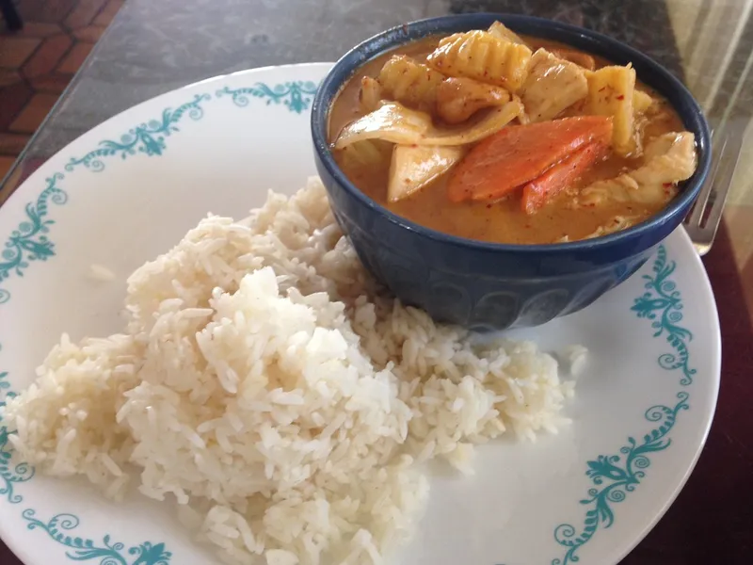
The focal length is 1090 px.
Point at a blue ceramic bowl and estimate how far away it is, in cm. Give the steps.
Position in the image: (492, 266)
Edges: (334, 212), (693, 201)
Size in the image = sqrt((693 - 334)**2 + (212 - 201)**2) = 359 px
Real size ~ 10.6 cm
Depth = focal length * real size / size in the image = 1090 * 10.6 / 359 = 32.2 cm
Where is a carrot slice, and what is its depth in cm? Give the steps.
Position in the image: (522, 155)
Edges: (447, 189), (609, 118)
Size in the image = sqrt((609 - 447)**2 + (189 - 118)**2) = 177 px
Real size ~ 5.2 cm
Depth = focal length * real size / size in the image = 1090 * 5.2 / 177 = 32.0 cm
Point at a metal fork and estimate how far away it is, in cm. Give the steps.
Position in the image: (715, 185)
Edges: (696, 250), (737, 119)
Size in the image = sqrt((737 - 696)**2 + (250 - 119)**2) = 137 px
Real size ~ 5.6 cm
Depth = focal length * real size / size in the image = 1090 * 5.6 / 137 = 44.6 cm
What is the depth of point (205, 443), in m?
0.315
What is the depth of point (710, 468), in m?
0.352
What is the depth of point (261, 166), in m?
0.416
